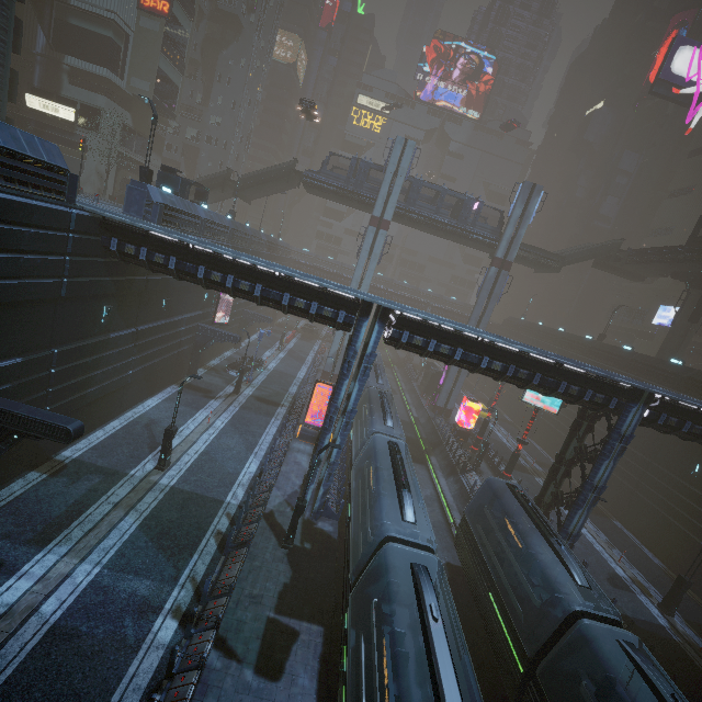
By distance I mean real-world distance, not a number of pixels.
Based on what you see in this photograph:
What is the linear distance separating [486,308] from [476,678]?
32.5 meters

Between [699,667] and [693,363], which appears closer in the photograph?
[699,667]

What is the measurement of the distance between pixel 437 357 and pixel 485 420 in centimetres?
1917

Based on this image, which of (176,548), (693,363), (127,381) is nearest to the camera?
(176,548)

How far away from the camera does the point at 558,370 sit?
16562mm

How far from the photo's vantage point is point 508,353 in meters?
16.4

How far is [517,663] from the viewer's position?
13.0 m

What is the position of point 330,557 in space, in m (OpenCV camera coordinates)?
(-0.97, 9.88, 16.77)

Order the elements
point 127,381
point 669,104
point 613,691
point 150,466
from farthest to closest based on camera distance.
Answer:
point 669,104, point 127,381, point 150,466, point 613,691

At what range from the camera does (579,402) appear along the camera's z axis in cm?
1728

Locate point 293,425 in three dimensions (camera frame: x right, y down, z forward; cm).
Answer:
(-443, 570, 2702)

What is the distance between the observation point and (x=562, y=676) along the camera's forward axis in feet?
39.3

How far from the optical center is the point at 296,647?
41.0 ft

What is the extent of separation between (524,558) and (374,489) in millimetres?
7156

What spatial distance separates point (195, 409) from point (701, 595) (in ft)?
120

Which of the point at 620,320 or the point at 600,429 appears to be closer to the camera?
the point at 600,429

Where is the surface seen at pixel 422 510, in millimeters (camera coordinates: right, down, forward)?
(5047, 11211, 24656)

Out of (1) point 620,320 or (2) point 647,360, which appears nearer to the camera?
(2) point 647,360

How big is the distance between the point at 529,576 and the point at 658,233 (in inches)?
2514

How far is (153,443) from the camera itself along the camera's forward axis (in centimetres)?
2073

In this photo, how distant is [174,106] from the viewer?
4500cm

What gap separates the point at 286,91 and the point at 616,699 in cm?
10042

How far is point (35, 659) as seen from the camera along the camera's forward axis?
394 inches
